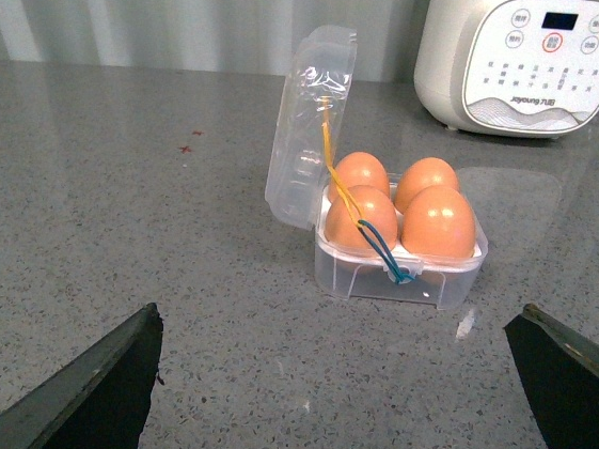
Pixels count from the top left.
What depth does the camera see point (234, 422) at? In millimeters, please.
About 184 millimeters.

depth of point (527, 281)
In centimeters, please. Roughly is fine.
That's 28 centimeters.

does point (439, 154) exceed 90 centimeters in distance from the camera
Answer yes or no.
No

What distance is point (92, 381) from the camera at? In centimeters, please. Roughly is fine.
It's roughly 7 centimeters from the lens.

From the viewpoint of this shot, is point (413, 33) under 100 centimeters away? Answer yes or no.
Yes

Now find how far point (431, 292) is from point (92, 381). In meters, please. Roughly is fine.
About 0.21 meters.

